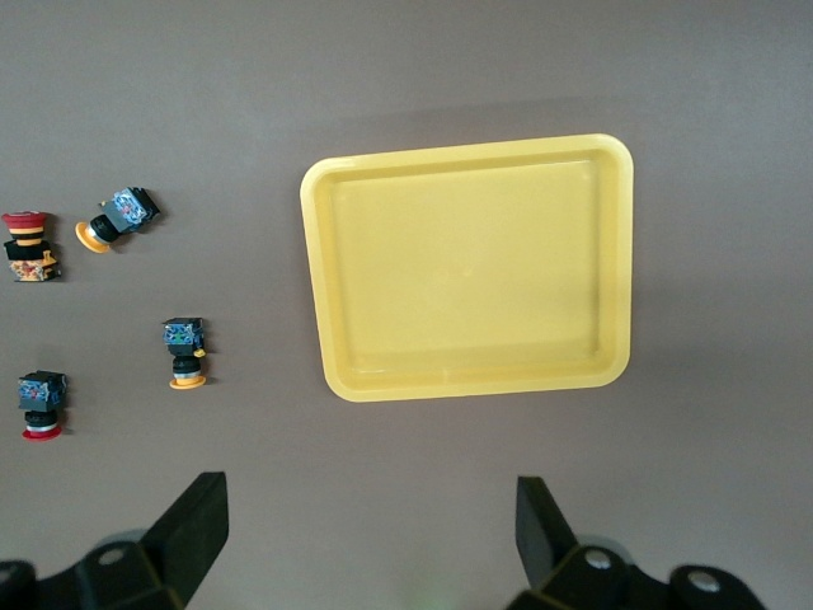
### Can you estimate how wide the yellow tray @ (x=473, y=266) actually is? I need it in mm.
333

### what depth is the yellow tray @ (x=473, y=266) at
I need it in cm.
53.7

